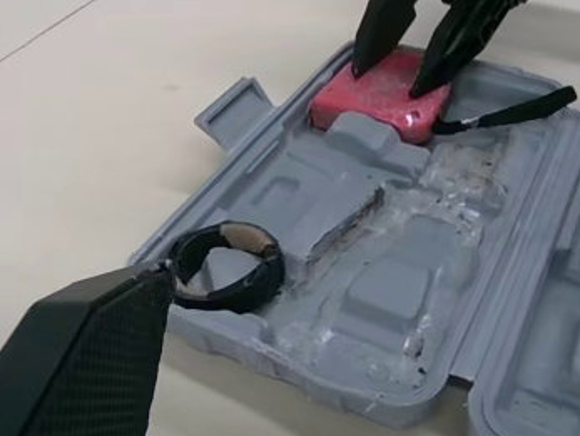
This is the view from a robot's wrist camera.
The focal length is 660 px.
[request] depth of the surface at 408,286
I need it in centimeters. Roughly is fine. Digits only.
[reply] 24
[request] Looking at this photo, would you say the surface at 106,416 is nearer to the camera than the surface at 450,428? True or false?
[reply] true
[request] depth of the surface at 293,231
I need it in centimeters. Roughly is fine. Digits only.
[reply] 26
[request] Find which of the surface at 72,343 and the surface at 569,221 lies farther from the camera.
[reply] surface at 569,221
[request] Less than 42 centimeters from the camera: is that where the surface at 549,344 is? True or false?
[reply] true
